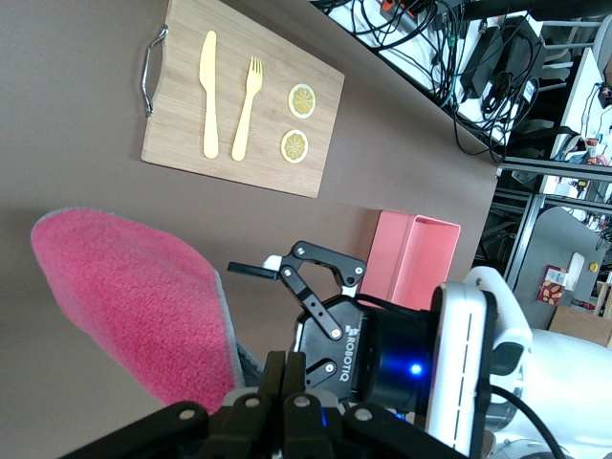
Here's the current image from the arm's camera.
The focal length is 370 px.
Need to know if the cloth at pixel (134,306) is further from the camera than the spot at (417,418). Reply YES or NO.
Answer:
NO.
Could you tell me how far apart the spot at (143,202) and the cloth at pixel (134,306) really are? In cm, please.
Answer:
37.7 cm.
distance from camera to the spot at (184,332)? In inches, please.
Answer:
7.4 in.
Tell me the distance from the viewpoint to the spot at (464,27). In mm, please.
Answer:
1048 mm.
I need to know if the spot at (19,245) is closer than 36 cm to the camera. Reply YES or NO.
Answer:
NO.
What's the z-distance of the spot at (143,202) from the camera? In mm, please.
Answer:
540 mm.
